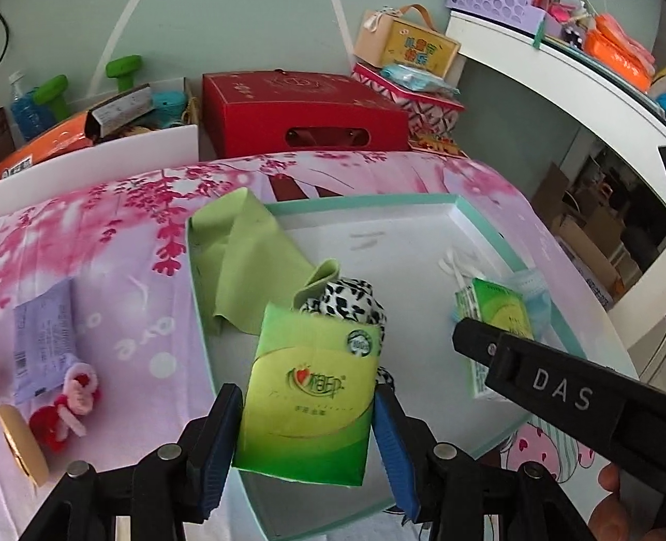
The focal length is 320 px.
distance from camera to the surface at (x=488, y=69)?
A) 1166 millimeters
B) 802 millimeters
B

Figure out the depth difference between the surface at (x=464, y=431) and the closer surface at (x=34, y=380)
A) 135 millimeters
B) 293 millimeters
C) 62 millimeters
C

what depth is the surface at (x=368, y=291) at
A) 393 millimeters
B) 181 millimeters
B

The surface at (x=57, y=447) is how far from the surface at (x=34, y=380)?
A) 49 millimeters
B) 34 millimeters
A

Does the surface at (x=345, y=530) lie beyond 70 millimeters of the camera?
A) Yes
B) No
A

